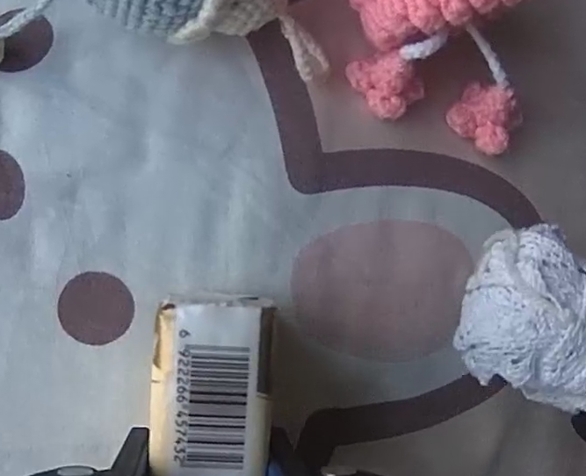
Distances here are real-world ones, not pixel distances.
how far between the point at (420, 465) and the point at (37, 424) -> 0.118 m
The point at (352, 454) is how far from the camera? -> 0.190 m
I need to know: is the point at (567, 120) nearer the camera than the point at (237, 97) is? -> nope
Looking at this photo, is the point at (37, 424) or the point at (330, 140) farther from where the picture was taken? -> the point at (330, 140)
